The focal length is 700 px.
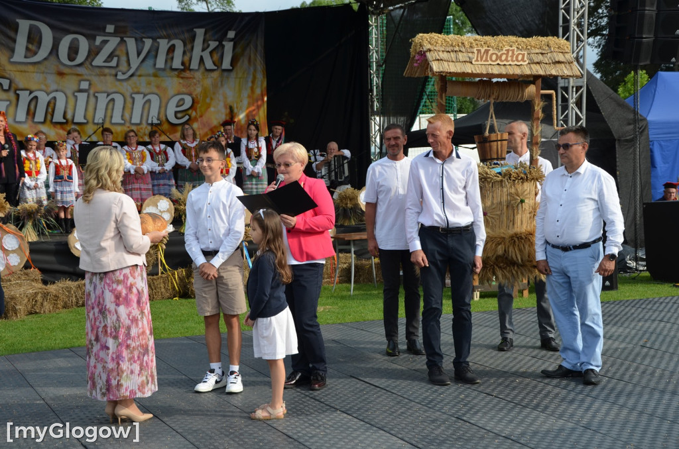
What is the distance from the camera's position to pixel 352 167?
13.9 metres

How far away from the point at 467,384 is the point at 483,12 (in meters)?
8.70

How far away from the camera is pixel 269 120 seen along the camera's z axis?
1423cm

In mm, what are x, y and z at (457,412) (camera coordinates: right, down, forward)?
(681, 1092, 4023)

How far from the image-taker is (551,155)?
9.82 metres

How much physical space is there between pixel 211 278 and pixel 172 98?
1013 cm

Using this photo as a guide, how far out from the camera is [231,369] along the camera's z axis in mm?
4547

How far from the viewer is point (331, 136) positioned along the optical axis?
14469mm

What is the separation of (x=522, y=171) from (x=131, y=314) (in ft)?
9.93

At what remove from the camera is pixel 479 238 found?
15.4 feet

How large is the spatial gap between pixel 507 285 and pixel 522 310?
7.10 ft

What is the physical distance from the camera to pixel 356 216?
10.5 meters

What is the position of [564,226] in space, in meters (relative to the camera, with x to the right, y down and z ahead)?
(1.51, 0.02, 4.66)

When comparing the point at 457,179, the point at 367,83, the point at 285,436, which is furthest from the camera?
the point at 367,83

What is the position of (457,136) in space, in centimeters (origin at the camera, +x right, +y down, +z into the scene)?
(198, -148, 1170)

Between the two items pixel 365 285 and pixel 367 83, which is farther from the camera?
pixel 367 83

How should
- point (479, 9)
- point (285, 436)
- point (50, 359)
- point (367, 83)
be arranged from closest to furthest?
point (285, 436)
point (50, 359)
point (479, 9)
point (367, 83)

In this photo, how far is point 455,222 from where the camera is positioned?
15.1 ft

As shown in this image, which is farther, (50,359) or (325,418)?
(50,359)

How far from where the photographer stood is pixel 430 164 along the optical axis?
4695 millimetres

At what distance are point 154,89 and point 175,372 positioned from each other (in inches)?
382

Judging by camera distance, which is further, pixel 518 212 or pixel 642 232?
pixel 642 232

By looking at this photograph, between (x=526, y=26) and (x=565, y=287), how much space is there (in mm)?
7529
